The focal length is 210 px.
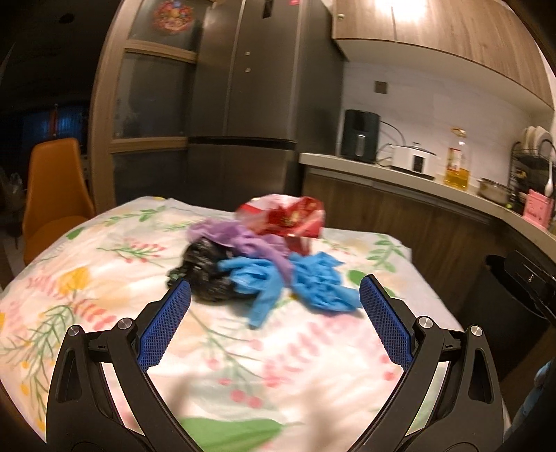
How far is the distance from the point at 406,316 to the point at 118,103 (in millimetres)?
1298

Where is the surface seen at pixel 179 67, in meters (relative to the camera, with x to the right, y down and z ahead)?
(-0.614, -0.980, 0.983)

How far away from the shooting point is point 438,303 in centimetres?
25.5

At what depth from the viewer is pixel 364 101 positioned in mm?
1174

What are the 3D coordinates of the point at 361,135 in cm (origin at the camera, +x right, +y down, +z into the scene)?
(46.9, -46.9, 101.9)

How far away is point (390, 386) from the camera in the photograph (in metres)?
0.134

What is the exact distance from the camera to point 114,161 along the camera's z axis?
0.845 meters

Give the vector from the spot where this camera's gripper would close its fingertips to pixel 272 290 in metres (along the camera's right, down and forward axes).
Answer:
(-0.003, 0.041, 0.093)

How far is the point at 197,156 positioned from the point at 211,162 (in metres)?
0.136

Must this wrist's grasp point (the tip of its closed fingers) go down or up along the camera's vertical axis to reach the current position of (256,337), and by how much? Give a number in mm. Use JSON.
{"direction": "down", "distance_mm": 82}

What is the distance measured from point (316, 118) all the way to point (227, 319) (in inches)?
40.71

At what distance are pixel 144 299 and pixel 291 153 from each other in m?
0.809

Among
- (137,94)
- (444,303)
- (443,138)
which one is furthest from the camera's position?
(443,138)

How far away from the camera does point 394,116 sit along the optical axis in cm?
109.7

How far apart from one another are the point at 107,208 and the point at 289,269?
112.1 cm

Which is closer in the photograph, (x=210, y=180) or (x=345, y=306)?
(x=345, y=306)

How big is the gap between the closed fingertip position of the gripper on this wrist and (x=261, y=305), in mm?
97

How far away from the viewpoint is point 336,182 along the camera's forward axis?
897 millimetres

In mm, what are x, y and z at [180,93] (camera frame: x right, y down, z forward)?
(-615, -830, 1084)

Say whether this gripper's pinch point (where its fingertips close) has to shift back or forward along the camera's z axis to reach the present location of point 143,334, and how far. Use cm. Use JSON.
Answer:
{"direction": "back", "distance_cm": 7.0}

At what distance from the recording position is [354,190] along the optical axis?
33.90 inches

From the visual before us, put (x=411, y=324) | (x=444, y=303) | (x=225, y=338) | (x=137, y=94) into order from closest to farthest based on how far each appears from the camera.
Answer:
(x=411, y=324) < (x=225, y=338) < (x=444, y=303) < (x=137, y=94)

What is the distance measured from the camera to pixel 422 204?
2.339 ft

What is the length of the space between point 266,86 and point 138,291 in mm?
905

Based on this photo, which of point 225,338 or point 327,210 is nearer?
point 225,338

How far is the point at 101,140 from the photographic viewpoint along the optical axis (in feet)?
2.427

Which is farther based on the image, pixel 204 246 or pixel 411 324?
pixel 204 246
